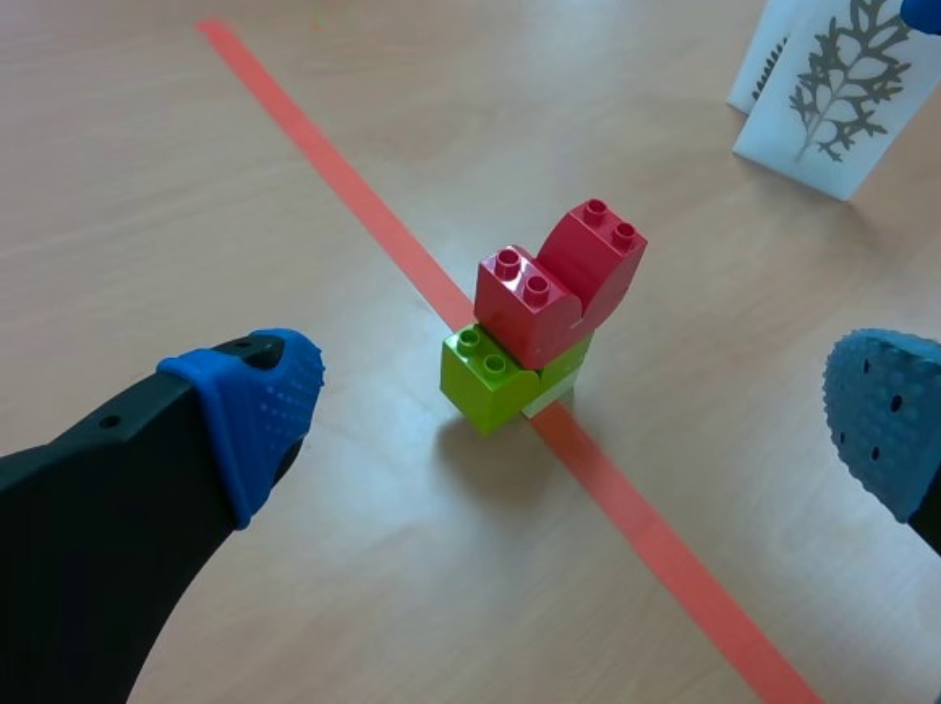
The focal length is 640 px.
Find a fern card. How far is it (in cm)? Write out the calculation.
Pixel: (854, 73)
Edge pixels: (791, 37), (920, 104)
Span in pixels = sqrt((920 - 791)**2 + (104 - 37)**2) = 145 px
True span ~ 8.7 cm
Distance = focal length * true span / span in pixels = 640 * 8.7 / 145 = 38.4 cm
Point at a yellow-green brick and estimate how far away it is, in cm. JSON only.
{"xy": [483, 381], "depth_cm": 25.0}
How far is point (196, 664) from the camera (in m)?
0.228
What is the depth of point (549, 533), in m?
0.273
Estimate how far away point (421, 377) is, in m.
0.307
